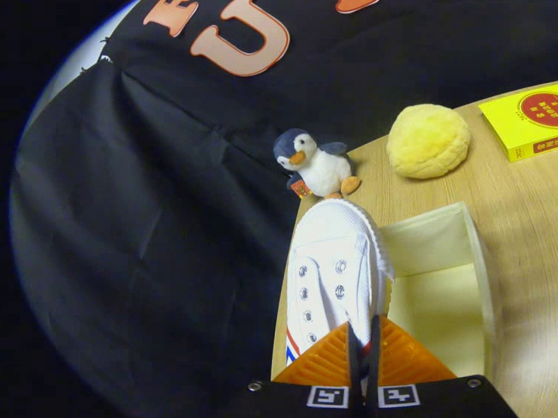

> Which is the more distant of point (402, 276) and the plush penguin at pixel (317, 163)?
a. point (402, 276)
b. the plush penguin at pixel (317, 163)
b
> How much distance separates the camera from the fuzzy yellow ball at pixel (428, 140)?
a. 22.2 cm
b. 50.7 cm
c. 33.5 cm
c
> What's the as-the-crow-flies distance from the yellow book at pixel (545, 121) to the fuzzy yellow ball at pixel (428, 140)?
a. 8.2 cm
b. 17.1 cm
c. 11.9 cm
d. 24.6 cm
d
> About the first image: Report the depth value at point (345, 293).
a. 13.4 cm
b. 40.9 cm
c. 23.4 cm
a
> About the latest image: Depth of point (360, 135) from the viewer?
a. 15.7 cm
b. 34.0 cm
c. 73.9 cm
c
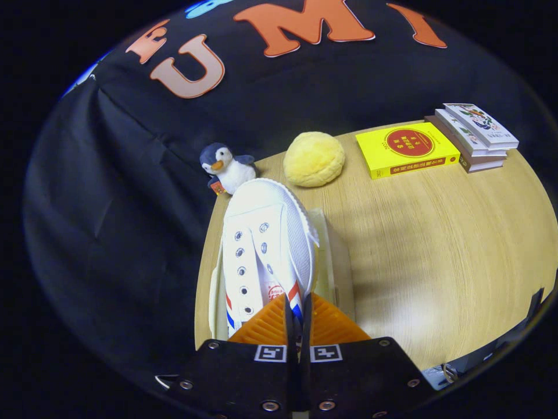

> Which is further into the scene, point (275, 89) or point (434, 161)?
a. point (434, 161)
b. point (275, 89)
b
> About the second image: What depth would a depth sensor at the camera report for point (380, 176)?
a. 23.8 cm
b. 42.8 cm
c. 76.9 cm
b
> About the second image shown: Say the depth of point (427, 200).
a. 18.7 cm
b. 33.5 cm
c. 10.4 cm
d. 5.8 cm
b
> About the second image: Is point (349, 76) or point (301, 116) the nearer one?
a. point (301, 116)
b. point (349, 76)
b
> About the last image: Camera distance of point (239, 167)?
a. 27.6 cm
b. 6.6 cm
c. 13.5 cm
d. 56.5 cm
d
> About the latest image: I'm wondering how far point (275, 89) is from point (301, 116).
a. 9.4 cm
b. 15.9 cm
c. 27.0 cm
b
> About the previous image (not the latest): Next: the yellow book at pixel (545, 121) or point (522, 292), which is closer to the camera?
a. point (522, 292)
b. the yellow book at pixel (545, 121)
a
